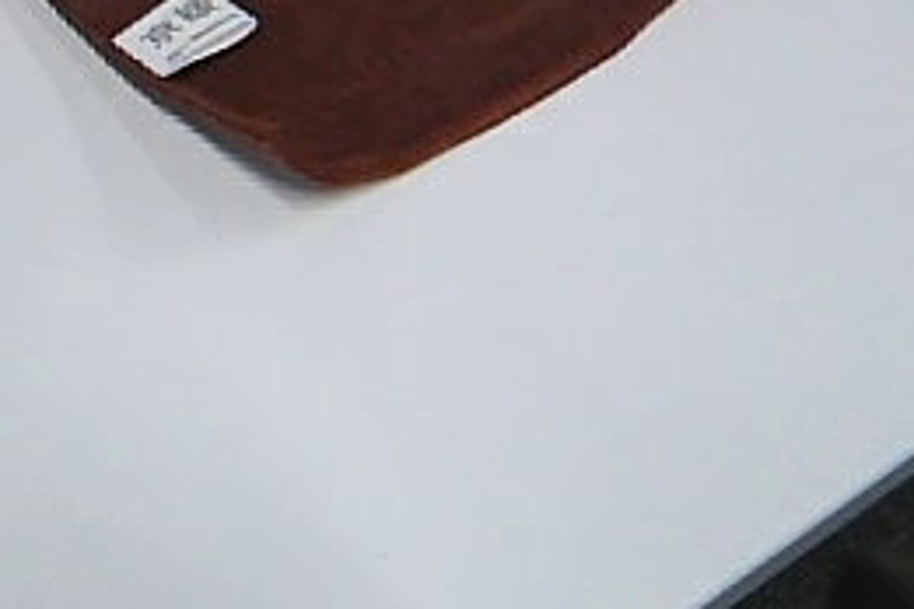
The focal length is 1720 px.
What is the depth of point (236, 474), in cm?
39.8
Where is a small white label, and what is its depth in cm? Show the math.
Location: (194, 22)
Edges: (140, 62), (230, 2)
Apparent size = √((230 - 140)² + (62 - 2)²) = 108 px
True size ≈ 3.1 cm
Depth = focal length × true size / apparent size = 1720 × 3.1 / 108 = 49.4 cm
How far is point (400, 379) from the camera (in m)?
0.411
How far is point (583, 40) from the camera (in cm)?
47.1
